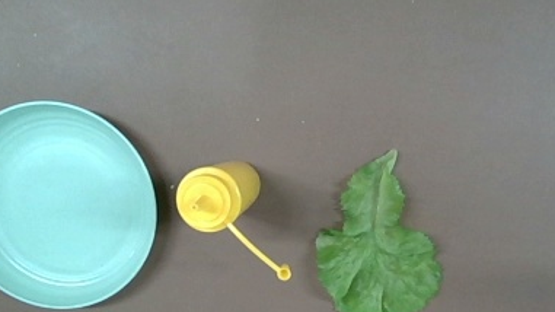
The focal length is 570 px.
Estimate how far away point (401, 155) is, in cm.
53.8
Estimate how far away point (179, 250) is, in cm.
56.2
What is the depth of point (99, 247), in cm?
55.5
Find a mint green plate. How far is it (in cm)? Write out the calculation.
Position in the image: (51, 191)
Edges: (53, 102), (53, 308)
Size in pixels = 308 − 102 = 206 px
True size ≈ 19.8 cm
Depth = focal length × true size / size in pixels = 570 × 19.8 / 206 = 54.8 cm
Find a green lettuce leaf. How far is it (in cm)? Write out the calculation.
Position in the image: (379, 267)
Edges: (318, 265), (410, 229)
Size in pixels = √((410 − 318)² + (265 − 229)²) = 99 px
True size ≈ 9.6 cm
Depth = focal length × true size / size in pixels = 570 × 9.6 / 99 = 55.3 cm
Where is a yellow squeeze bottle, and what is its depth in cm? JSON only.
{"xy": [213, 194], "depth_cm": 39.7}
